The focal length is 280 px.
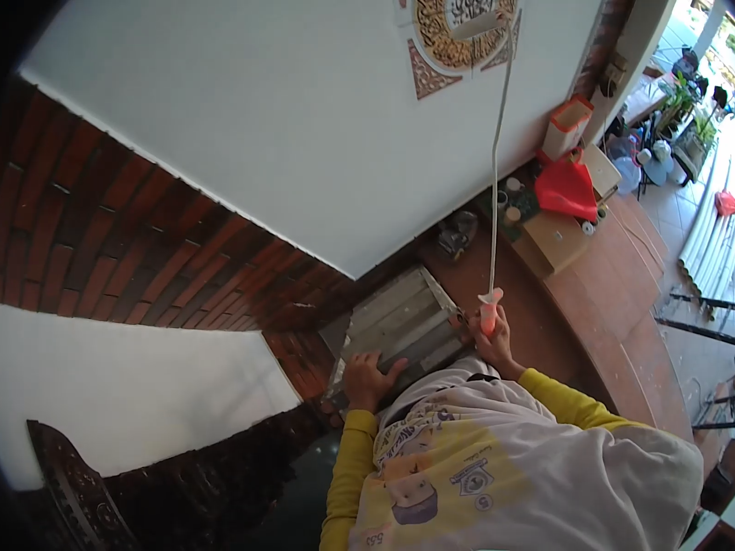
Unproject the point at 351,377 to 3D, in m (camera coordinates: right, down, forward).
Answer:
(-0.036, 0.209, 0.553)

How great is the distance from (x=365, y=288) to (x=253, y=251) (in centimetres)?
116.3

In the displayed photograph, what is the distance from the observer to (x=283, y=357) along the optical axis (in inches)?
51.18

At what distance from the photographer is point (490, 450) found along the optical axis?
21.6 centimetres

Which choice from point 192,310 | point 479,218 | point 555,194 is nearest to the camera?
point 192,310

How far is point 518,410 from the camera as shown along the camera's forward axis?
0.309 meters

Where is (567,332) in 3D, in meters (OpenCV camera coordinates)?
(1.073, 0.305, 1.224)

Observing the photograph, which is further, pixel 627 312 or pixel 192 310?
pixel 627 312

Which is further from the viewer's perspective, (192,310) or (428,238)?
(428,238)

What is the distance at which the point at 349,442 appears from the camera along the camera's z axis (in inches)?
17.33

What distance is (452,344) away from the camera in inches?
21.08

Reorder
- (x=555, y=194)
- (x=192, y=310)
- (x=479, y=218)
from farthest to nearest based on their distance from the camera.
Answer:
(x=479, y=218) → (x=555, y=194) → (x=192, y=310)

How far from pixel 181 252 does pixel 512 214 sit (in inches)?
56.04

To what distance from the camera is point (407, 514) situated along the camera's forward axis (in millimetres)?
202

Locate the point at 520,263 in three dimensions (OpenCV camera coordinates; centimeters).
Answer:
(82.6, -6.9, 137.2)

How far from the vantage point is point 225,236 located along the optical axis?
24.16 inches

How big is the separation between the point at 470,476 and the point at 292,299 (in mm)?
1072

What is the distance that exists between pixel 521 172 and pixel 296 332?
1576mm

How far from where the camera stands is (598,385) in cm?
109.8

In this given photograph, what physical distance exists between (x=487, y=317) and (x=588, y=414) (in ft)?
0.848

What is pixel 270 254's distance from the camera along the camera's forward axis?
0.809 m

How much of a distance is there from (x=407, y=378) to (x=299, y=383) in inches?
33.56
